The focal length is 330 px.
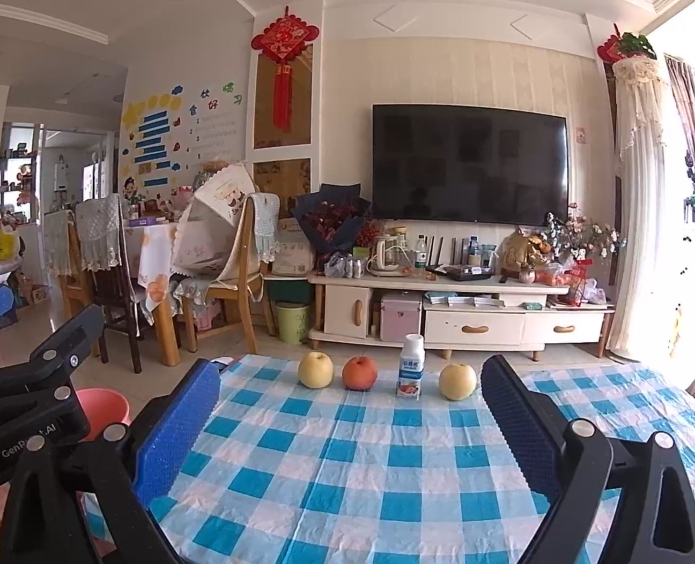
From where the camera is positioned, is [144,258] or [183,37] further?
[183,37]

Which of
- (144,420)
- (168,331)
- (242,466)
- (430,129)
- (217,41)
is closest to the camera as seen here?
(144,420)

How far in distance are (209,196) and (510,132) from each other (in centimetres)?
172.0

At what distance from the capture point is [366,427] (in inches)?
22.33

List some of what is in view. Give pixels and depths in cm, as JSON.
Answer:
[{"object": "yellow pear", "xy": [457, 381], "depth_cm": 62.4}, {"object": "small white drink bottle", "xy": [411, 368], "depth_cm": 64.1}, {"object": "blue-checked table", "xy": [351, 504], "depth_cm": 38.4}, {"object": "red apple", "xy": [359, 373], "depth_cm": 68.4}]

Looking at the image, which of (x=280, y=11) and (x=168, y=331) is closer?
(x=168, y=331)

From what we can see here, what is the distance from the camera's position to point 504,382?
0.096 metres

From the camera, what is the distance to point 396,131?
1.788 meters

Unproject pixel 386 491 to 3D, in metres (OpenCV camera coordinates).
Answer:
(0.056, 0.306, 0.407)

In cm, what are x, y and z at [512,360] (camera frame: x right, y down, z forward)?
(92.2, 44.6, 164.9)

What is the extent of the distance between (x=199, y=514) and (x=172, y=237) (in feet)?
4.822

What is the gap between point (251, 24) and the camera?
72.87 inches

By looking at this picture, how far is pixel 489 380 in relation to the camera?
0.350 feet

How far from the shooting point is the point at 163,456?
0.071m

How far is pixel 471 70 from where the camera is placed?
1.645 metres

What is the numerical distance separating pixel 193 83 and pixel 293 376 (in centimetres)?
247.3

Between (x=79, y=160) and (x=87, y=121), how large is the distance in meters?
1.238

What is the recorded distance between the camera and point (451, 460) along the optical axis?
1.520 ft
